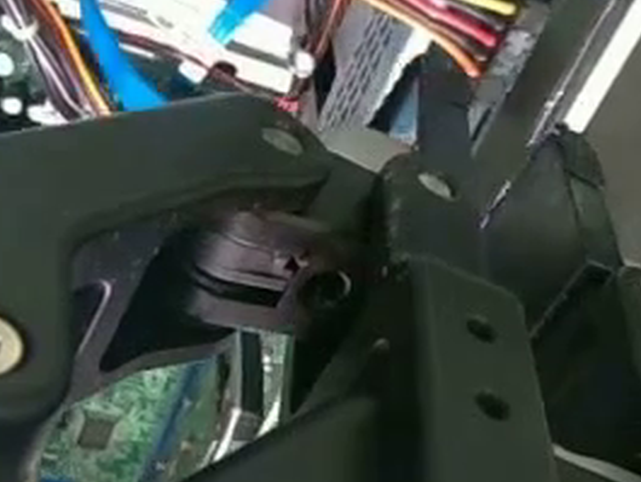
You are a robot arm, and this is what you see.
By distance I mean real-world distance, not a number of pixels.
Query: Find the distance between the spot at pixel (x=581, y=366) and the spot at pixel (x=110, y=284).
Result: 5.6 centimetres
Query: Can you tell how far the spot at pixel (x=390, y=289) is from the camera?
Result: 9.7 centimetres
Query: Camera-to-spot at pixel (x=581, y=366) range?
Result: 11.3 centimetres
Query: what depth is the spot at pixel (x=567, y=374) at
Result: 11.5 centimetres
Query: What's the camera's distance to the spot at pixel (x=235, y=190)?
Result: 9.9 centimetres
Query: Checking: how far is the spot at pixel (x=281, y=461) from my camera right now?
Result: 7.7 centimetres
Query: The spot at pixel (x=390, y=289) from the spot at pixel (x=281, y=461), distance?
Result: 2.6 centimetres
